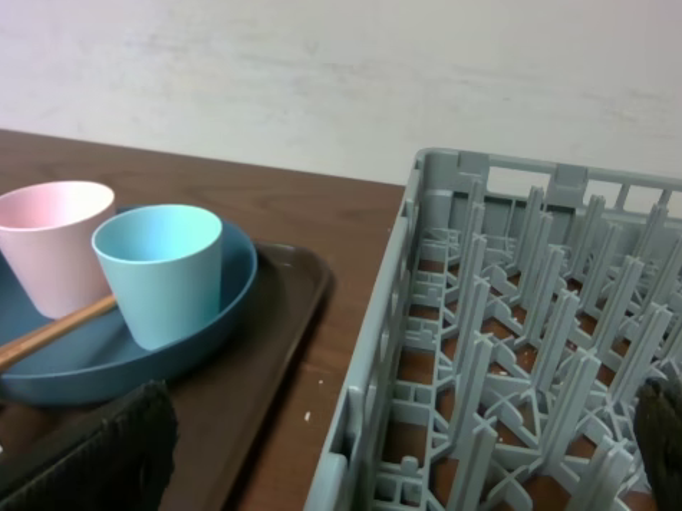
> To tap the pink cup on the edge nearest to the gripper, which edge should the gripper aim for, right or left as seen by the camera?
Right.
> Taking x to grow rightward, would the offset dx = x_centre - x_object for the pink cup be negative or positive?
Positive.
